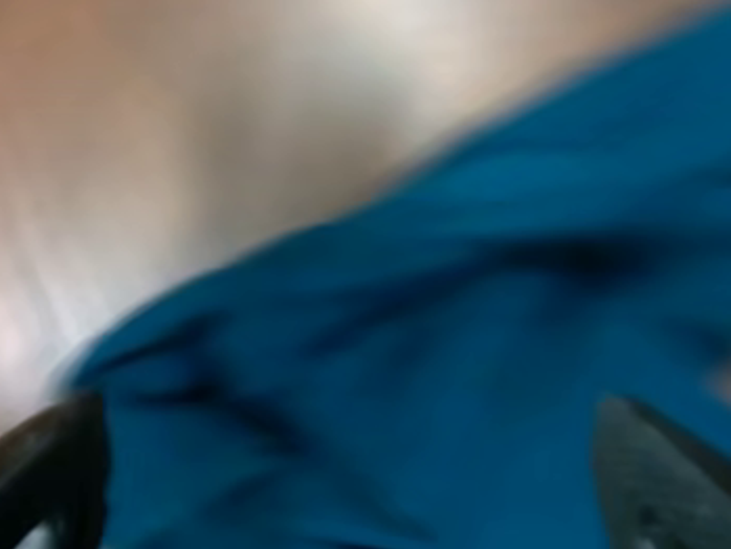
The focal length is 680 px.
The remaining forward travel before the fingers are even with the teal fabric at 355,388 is 15.7 cm.
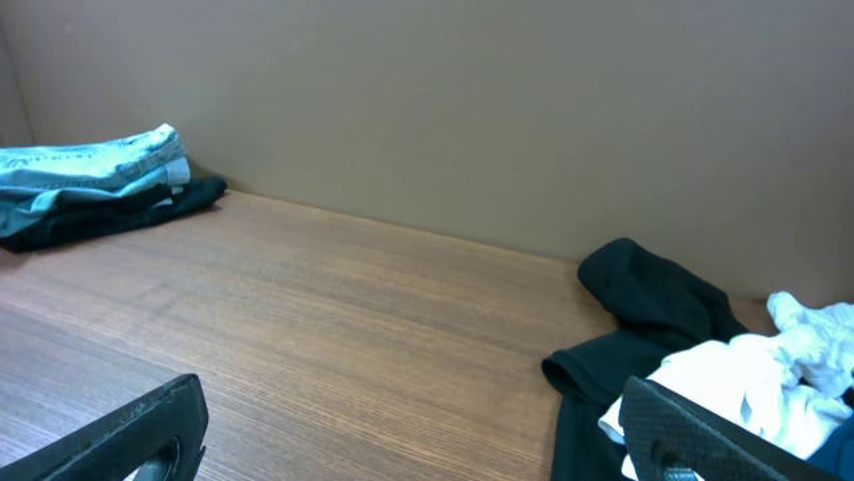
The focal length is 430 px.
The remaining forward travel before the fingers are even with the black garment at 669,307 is 30.0 cm.
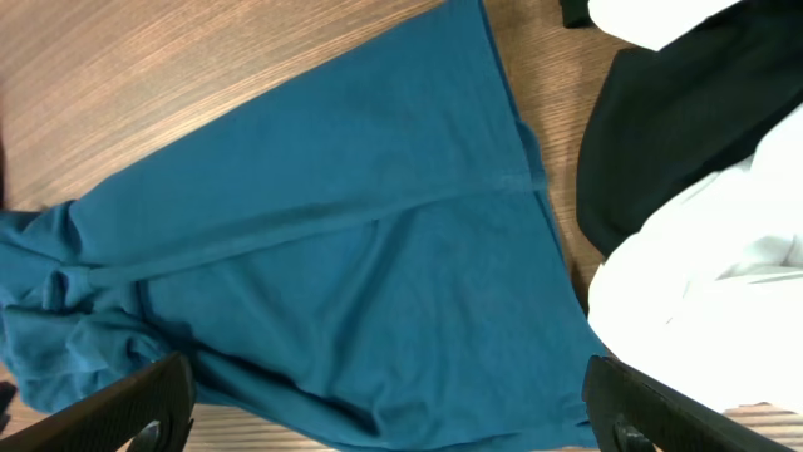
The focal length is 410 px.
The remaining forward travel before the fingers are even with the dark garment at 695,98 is 15.6 cm.
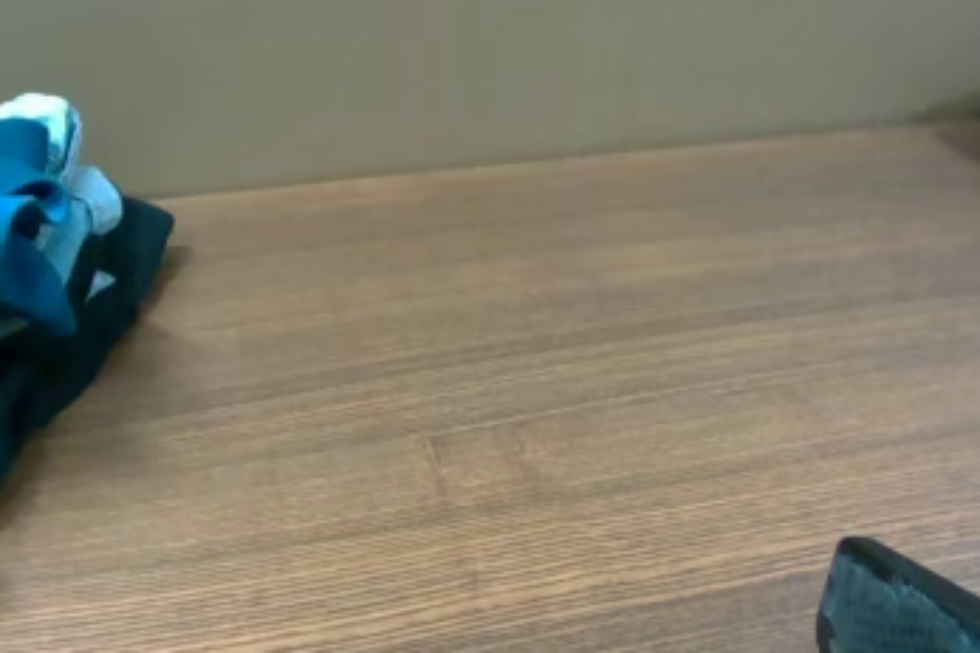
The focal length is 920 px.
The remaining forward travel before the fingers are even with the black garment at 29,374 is 26.4 cm.
